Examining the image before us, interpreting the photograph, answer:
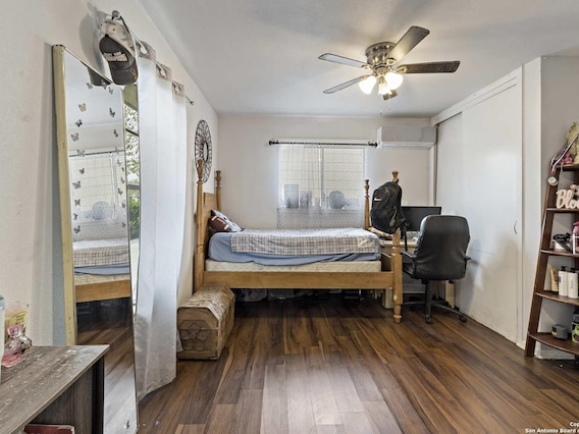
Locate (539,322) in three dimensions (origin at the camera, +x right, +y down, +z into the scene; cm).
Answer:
(203, 86, 254)

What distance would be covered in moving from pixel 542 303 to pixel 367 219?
2155 millimetres

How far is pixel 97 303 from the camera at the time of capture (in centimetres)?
134

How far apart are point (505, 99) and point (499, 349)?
225cm

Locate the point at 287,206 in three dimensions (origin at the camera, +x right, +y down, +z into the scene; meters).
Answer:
(-0.03, -0.15, 4.36)

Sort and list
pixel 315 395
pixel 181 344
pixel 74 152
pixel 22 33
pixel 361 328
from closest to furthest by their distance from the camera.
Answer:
1. pixel 22 33
2. pixel 74 152
3. pixel 315 395
4. pixel 181 344
5. pixel 361 328

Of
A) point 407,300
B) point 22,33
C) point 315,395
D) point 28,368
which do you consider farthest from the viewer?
point 407,300

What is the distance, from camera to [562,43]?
2.30 meters

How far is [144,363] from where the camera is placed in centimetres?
182

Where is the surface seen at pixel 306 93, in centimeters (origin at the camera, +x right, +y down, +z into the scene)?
(18, -134, 336)

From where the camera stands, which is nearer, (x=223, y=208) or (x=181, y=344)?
(x=181, y=344)

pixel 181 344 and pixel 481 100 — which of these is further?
pixel 481 100

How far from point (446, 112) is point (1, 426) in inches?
180

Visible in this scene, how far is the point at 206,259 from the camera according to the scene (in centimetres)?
314

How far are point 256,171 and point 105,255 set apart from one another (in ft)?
10.2

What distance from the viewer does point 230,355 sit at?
8.01 ft

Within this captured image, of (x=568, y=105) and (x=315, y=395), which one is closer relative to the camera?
(x=315, y=395)

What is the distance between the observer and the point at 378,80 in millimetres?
2484

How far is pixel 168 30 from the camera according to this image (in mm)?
2095

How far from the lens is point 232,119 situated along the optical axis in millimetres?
4339

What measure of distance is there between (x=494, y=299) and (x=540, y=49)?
7.12 feet

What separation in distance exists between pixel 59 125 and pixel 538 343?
3.43 m

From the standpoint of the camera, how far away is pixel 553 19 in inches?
79.2
